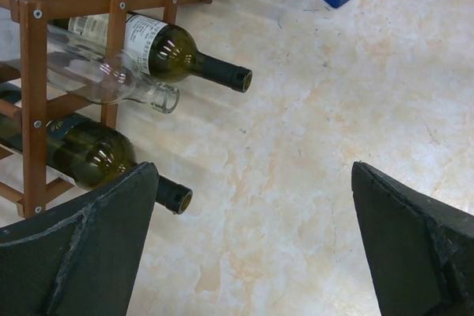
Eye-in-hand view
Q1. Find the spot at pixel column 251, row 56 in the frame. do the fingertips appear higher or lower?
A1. In the frame, the fingertips appear lower than the spot at pixel column 251, row 56.

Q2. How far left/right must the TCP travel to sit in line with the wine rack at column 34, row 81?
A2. Centering the tool tip on the wine rack at column 34, row 81 calls for a sideways translation of 7.7 inches left.

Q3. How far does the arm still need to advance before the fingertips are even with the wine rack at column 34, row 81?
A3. The fingertips would draw level with the wine rack at column 34, row 81 after a forward move of 5.7 inches.

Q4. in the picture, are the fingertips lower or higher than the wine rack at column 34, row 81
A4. The fingertips are lower in the picture.

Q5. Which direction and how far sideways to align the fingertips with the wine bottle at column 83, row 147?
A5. The arm's lateral step to align the jaws with the wine bottle at column 83, row 147 is 7.1 inches left.

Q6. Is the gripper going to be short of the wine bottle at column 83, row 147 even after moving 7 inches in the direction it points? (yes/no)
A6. no

